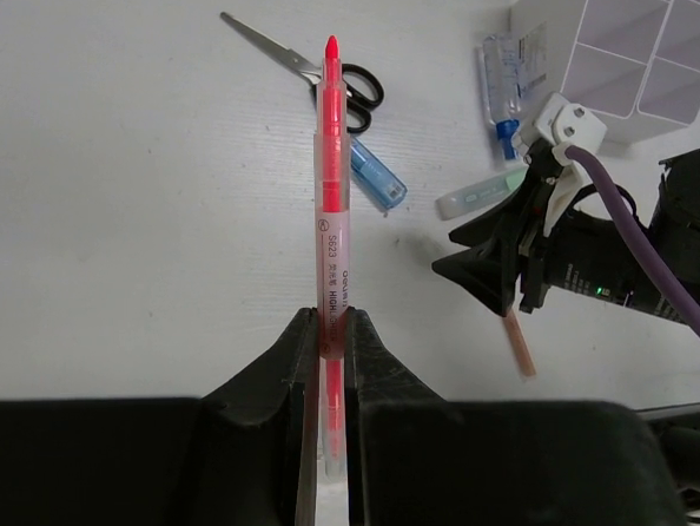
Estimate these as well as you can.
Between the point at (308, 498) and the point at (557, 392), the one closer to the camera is the point at (308, 498).
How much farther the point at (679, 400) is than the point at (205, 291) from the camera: 18.0 centimeters.
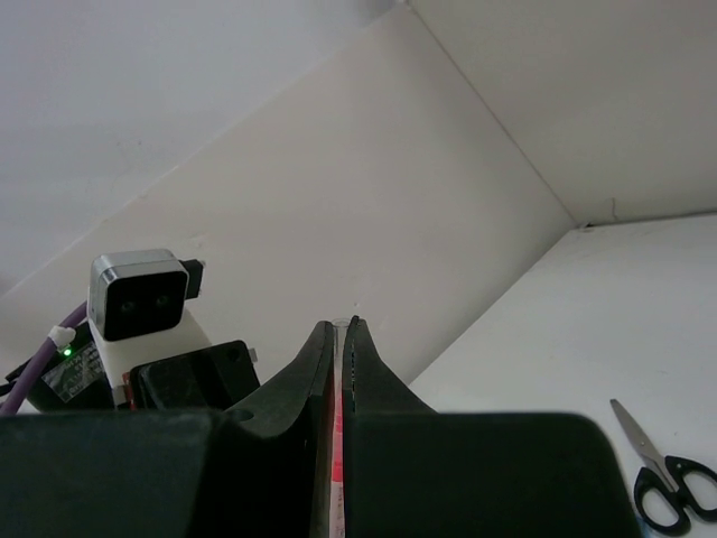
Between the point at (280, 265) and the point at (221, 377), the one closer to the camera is the point at (221, 377).
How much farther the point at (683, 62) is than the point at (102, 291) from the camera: 31.0 centimeters.
